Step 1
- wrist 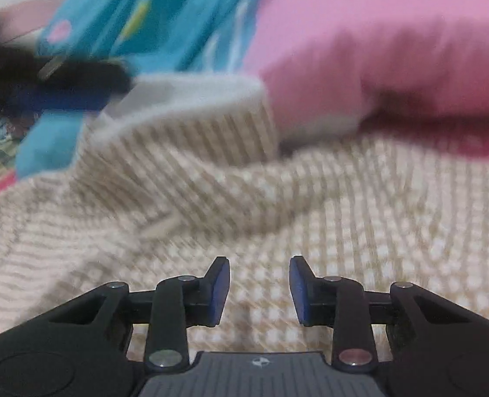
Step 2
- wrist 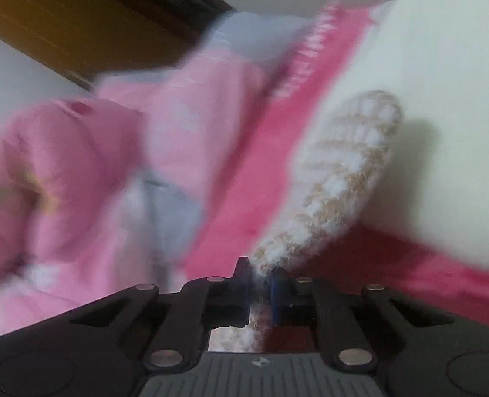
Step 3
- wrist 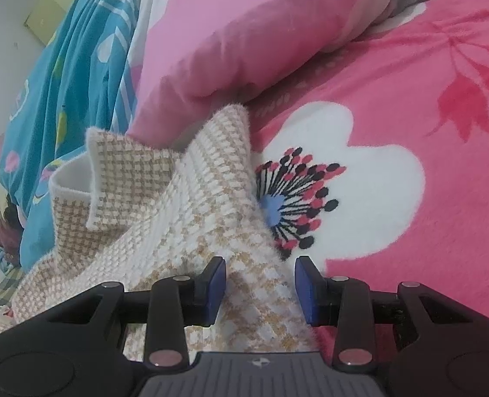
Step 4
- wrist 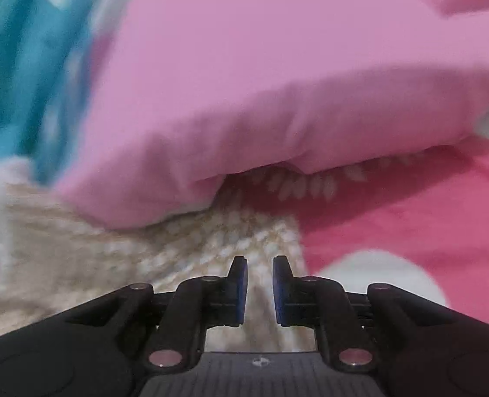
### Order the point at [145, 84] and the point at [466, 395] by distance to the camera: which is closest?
the point at [466, 395]

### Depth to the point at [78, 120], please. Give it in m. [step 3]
about 0.540 m

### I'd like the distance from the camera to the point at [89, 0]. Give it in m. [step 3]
about 0.525 m

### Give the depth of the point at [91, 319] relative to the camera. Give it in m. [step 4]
about 0.075 m

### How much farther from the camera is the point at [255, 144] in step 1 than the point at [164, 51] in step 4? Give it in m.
0.070 m

